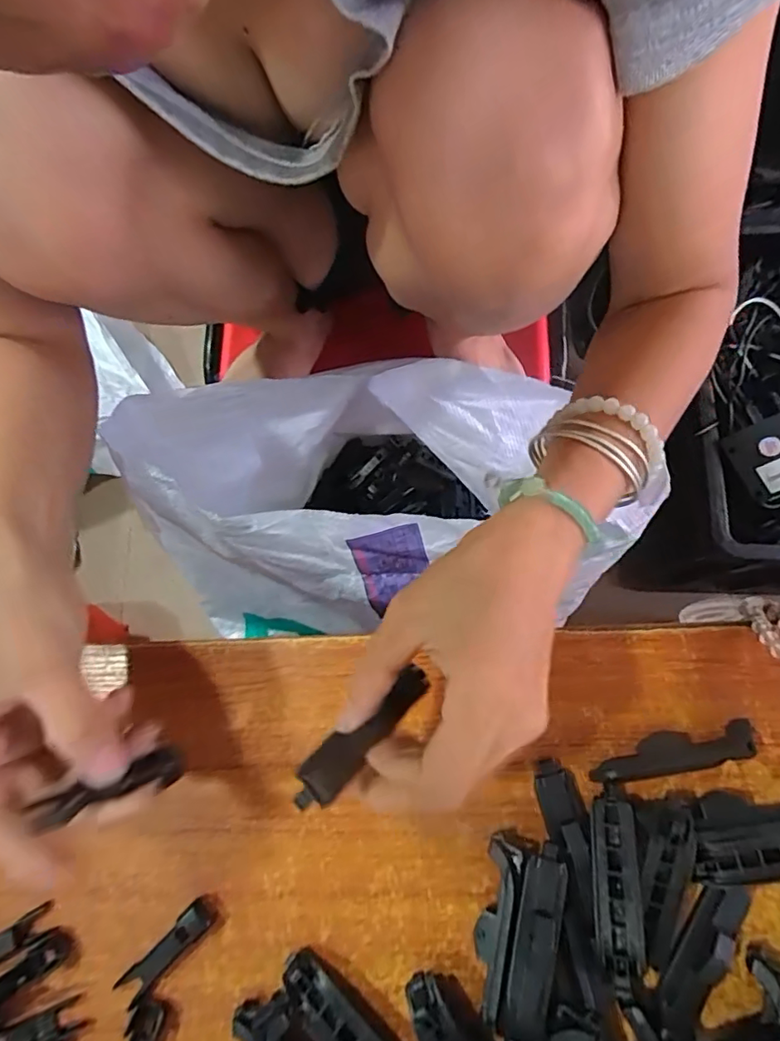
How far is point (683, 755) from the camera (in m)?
0.242
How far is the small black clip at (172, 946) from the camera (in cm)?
25.0
